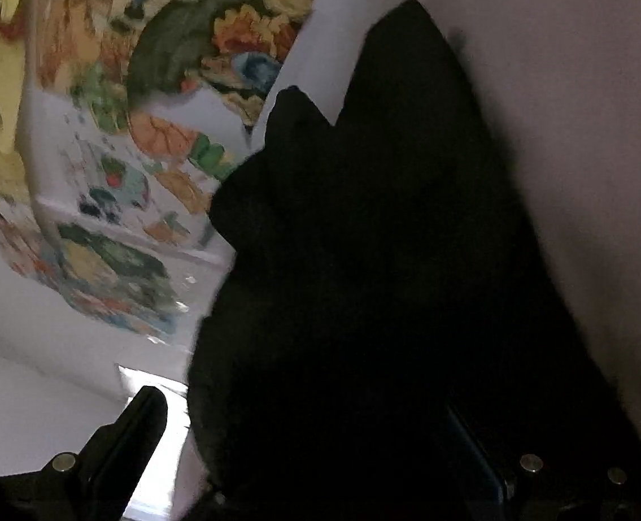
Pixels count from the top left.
Along the camera's viewing axis, the spot at 462,62 is 15.5 cm out.
Comparing the spot at 37,364 and the spot at 66,71, the smaller distance from the camera belongs to the spot at 66,71.
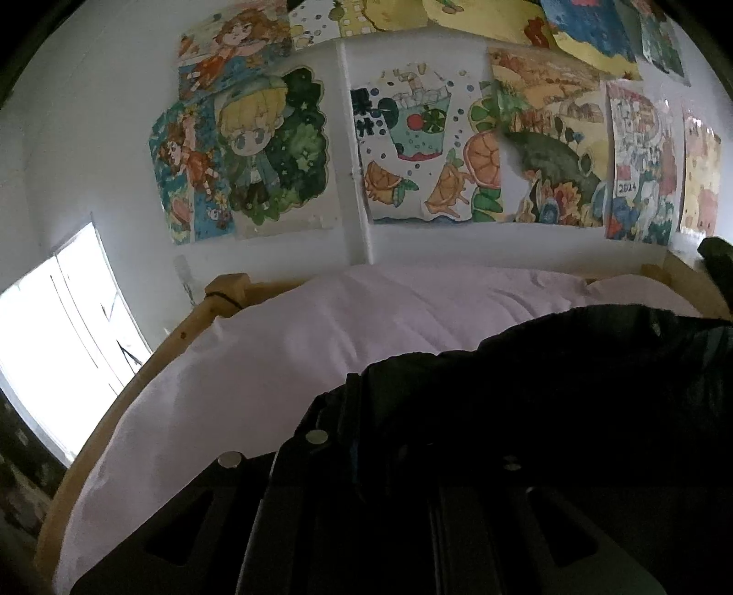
Along the camera's viewing axis, the spot at 172,482 is 18.2 cm out.
Comparing the spot at 578,261 and the spot at 262,347, the smaller distance from the camera belongs to the spot at 262,347.
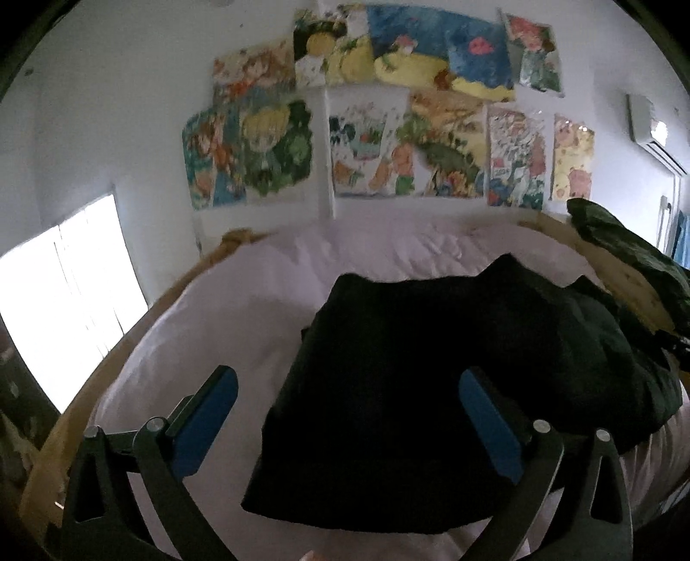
Along the camera's viewing axis, the spot at 268,240 is 64.8 cm out.
Comparing the spot at 489,152 and the spot at 200,225, the smaller distance from the camera belongs to the spot at 489,152.
